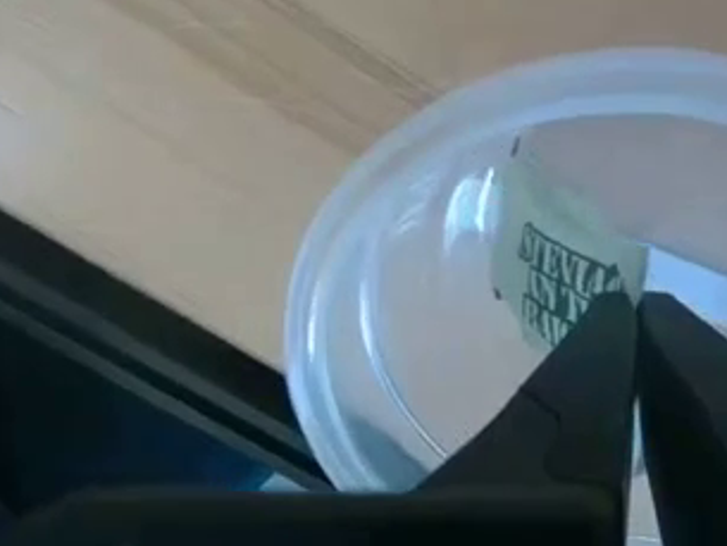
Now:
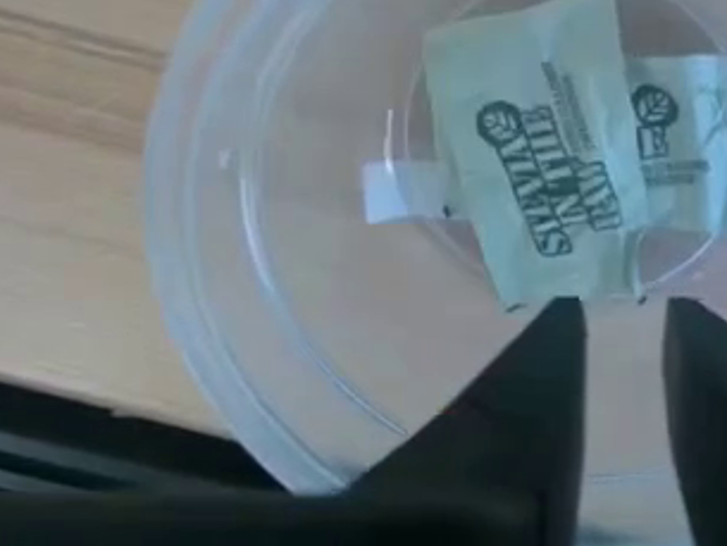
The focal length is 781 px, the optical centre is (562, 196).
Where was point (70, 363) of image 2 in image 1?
[92, 228]
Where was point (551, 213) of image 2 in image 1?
moved
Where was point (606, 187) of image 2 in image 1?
moved
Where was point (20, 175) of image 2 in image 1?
[106, 53]
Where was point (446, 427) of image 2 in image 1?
on the gripper
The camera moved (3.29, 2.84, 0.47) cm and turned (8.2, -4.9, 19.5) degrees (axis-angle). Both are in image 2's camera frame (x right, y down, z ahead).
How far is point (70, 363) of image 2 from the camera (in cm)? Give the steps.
In image 1: (92, 228)
Lens distortion: small
Without the rotation = (92, 228) rotated by (-8.2, 4.9, -19.5) degrees = (220, 478)
Shift in x = 220 - 70 = 150 px
Pixels from centre = 220 - 562 = -342 px
Depth = (focal length * move right - pixels from centre * move ahead) / shift = (781 * 3.29 - (-342) * 0.47) / 150 = (2569.49 - (-160.74)) / 150 = 2730.23 / 150 = 18.2 cm
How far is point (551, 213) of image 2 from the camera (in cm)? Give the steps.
In image 1: it moved, so can't triangulate
Depth ~ 12.4 cm
